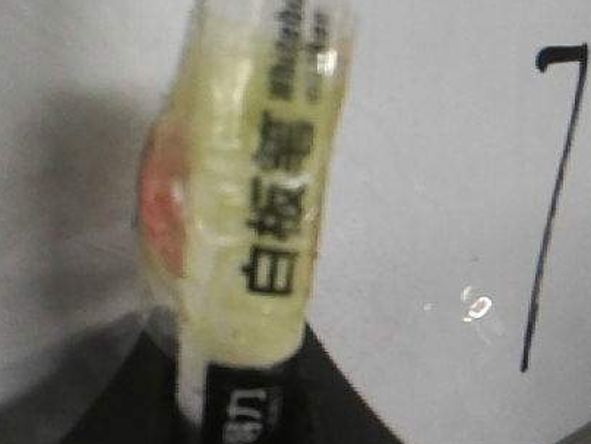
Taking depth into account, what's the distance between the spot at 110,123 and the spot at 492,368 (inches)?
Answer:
About 5.6 in, straight-line.
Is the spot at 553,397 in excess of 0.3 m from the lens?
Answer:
No.
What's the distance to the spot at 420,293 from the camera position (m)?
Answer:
Maybe 0.192 m.
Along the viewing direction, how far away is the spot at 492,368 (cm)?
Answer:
The spot at 492,368 sits about 21.7 cm away.
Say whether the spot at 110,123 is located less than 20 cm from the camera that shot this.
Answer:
Yes.
